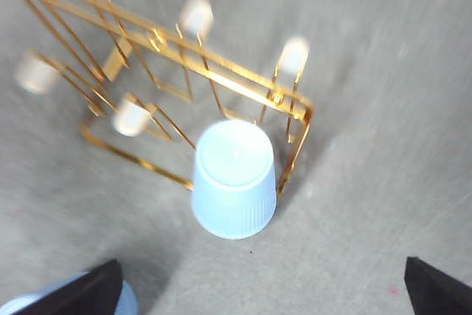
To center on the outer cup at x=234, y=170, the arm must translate left.
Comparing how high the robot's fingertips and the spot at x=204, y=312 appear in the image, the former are higher.
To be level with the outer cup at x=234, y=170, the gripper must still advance 6 inches.
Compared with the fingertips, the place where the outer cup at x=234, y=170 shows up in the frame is higher.
